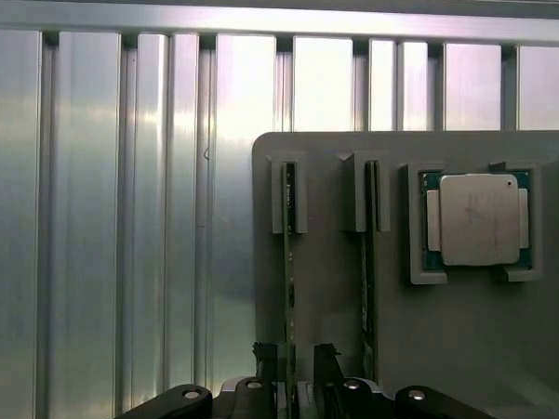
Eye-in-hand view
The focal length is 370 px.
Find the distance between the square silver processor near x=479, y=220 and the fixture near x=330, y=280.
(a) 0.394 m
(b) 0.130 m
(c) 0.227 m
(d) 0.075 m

(d) 0.075 m

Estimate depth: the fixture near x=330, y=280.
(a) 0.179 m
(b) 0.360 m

(a) 0.179 m

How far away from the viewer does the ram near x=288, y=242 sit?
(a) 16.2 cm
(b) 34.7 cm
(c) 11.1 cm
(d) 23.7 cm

(a) 16.2 cm

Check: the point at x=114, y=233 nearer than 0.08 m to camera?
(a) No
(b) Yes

(a) No

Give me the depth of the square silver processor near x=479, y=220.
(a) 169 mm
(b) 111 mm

(a) 169 mm

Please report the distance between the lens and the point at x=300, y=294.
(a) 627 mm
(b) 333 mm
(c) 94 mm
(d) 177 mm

(d) 177 mm

